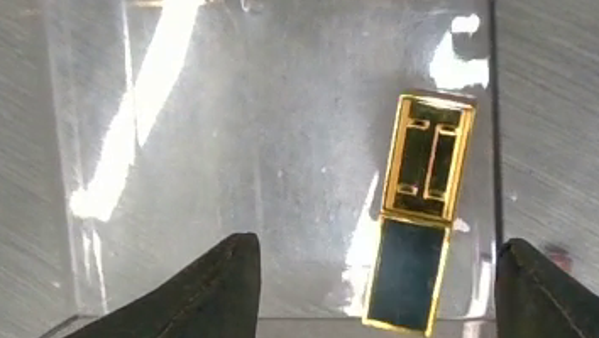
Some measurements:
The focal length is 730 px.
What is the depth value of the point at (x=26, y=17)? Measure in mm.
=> Its depth is about 358 mm.
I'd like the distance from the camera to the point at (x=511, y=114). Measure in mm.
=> I'd estimate 303 mm.
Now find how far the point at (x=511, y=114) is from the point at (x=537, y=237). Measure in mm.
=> Approximately 55 mm.
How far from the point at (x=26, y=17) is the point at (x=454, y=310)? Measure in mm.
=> About 240 mm.
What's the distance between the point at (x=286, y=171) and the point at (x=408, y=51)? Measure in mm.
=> Estimated: 77 mm.
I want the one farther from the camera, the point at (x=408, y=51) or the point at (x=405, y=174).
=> The point at (x=408, y=51) is further away.
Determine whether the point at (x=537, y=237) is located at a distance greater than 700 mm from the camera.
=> no
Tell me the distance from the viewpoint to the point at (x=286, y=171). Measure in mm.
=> Estimated at 334 mm.
